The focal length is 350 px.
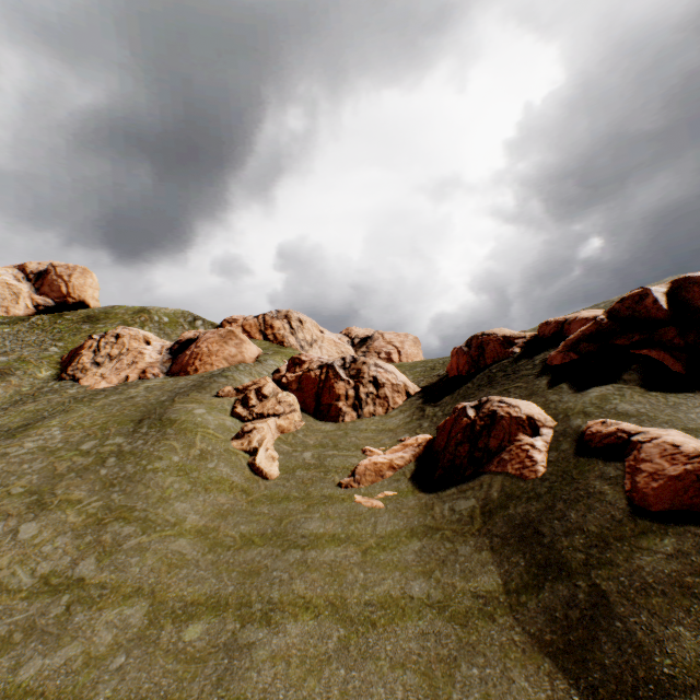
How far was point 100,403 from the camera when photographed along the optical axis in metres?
28.1

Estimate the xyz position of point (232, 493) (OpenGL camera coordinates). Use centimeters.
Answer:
(-576, -705, -1716)

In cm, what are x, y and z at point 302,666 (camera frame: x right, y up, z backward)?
(-115, -763, -843)

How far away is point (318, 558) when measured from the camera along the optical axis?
40.3ft

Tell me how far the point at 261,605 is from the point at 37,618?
7.01 metres

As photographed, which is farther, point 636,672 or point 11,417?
point 11,417

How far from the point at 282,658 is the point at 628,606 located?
8030 millimetres

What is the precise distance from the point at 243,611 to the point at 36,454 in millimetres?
17593

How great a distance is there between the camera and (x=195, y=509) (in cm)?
1587

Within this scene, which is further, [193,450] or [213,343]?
[213,343]

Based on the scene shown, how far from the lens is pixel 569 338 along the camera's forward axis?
66.6 ft

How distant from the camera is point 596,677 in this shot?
22.3ft

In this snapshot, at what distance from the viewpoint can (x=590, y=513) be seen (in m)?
10.1

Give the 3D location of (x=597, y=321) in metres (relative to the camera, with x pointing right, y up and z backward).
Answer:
(13.42, 1.57, -18.95)

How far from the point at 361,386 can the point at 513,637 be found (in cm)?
2200

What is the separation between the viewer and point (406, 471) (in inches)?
695

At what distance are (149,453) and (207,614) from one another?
11.4 m

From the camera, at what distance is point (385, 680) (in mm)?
7871

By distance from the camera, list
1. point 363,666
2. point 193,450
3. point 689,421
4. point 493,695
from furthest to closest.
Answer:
point 193,450, point 689,421, point 363,666, point 493,695

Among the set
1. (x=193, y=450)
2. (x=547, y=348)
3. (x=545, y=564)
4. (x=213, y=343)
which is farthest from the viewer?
(x=213, y=343)

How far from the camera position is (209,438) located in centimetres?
2119

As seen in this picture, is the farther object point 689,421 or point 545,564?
point 689,421

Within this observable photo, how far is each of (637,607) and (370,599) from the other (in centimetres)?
641
